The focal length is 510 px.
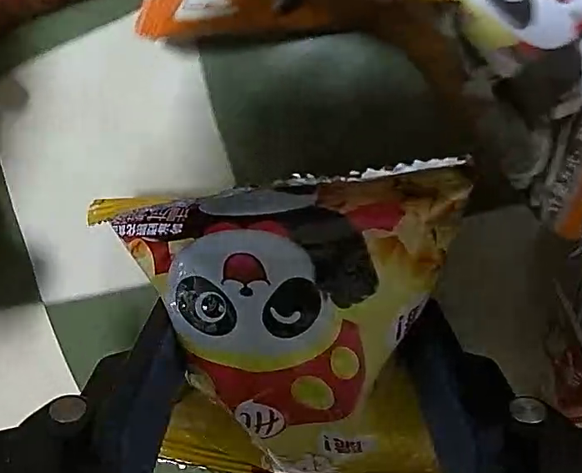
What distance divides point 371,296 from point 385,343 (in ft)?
0.03

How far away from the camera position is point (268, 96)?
0.12 meters

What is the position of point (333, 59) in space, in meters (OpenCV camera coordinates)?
(0.009, -0.039, 0.111)

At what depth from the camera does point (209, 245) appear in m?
0.09

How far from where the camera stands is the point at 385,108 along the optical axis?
11.1cm

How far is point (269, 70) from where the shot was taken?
114 millimetres

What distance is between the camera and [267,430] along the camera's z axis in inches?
3.99

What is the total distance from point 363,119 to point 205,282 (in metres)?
0.05

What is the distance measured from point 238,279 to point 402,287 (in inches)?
1.09

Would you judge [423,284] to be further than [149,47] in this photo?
No

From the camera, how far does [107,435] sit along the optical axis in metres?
0.07

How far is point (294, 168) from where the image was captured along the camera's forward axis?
118 millimetres

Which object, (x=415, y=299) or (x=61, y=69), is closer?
(x=415, y=299)

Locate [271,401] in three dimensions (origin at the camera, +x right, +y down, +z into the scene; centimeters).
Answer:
(-0.4, 3.2, 9.7)

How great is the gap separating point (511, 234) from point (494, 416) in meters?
0.05

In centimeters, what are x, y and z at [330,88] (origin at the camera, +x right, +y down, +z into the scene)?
(0.9, -3.3, 11.2)

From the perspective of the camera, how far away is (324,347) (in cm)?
9.0

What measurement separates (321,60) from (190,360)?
0.229 ft

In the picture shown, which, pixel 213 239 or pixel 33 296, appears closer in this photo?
pixel 213 239

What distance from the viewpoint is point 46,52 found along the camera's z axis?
127 mm

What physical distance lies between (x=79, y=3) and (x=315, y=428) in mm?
120
